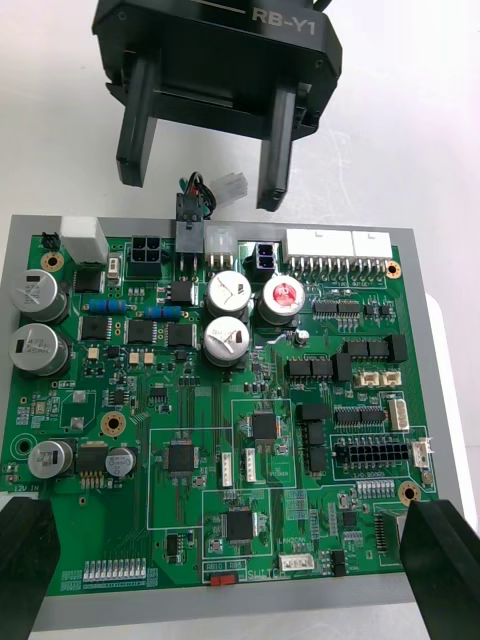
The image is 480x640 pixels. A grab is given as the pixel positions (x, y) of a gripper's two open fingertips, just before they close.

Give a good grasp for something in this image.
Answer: [[364, 415], [371, 490]]

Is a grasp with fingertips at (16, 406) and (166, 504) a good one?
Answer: Yes

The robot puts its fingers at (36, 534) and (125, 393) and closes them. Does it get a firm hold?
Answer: Yes

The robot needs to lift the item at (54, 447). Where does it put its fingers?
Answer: [[86, 507], [89, 410]]

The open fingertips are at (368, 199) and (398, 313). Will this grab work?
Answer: Yes

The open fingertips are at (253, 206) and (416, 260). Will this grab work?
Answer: No

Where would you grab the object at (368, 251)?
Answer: [[333, 207], [346, 304]]

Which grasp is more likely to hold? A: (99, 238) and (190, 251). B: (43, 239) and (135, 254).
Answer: B

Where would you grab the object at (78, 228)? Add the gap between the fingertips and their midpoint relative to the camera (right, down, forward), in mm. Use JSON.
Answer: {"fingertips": [[87, 283], [92, 214]], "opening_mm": 32, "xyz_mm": [-61, -31, 165]}

